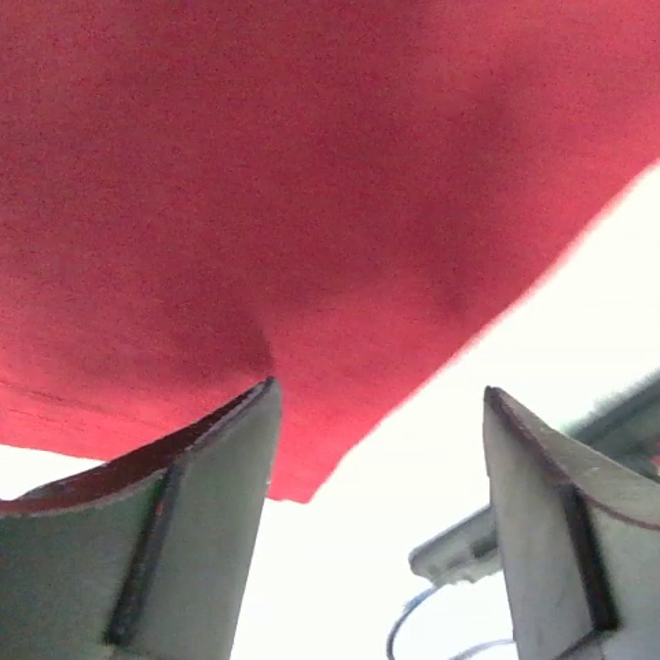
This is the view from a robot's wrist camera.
1. Looking at the image, does the cloth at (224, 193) sit to the right of the end effector? Answer yes or no.
No.
2. What advance is still needed to bring the fingertips level with the cloth? Use inches.
About 0.8 inches.
